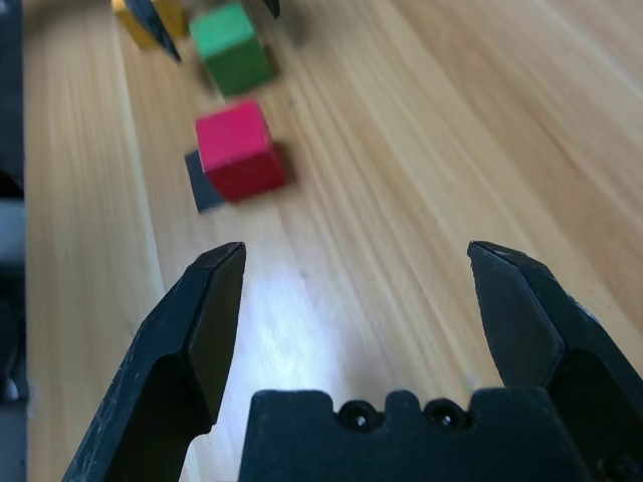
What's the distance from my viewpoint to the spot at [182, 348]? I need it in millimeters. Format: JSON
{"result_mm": 77}
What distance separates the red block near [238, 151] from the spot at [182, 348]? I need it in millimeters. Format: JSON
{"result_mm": 152}
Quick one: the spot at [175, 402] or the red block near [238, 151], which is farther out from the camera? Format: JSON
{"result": "red block near [238, 151]"}
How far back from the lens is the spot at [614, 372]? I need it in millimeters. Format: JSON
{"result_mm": 70}
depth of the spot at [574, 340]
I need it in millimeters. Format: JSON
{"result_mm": 76}
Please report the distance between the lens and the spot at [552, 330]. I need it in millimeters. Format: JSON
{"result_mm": 80}
